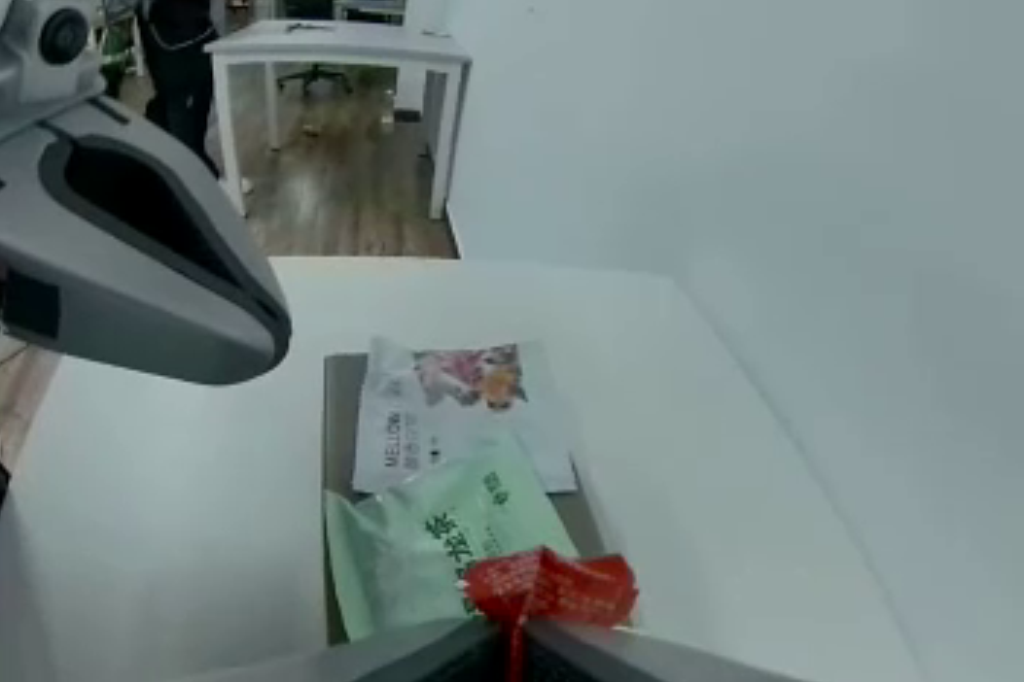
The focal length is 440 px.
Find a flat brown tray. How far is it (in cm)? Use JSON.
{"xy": [334, 426], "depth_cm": 19.1}
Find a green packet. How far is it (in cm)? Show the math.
Position in the image: (430, 534)
Edges: (333, 576), (548, 503)
Apparent size = sqrt((548 - 333)^2 + (576 - 503)^2) = 227 px
True size: about 8.7 cm
Depth = focal length * true size / apparent size = 440 * 8.7 / 227 = 16.9 cm
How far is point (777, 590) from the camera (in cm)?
26.6
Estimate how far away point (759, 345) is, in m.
0.410
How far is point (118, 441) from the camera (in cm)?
22.2
